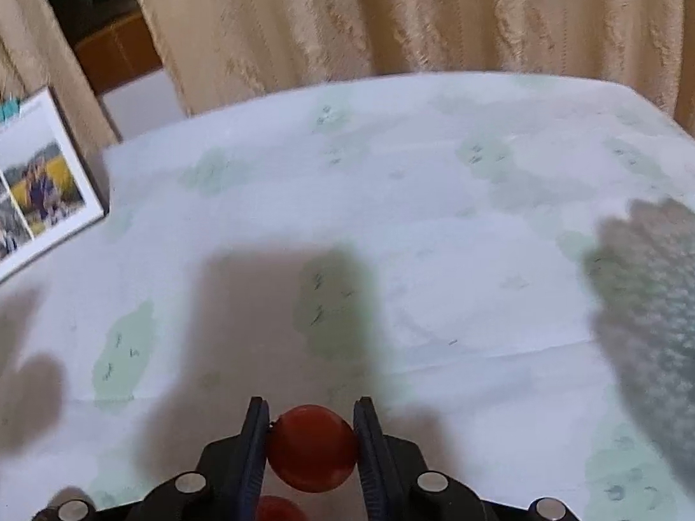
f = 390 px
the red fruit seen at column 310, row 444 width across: 2.7 centimetres.
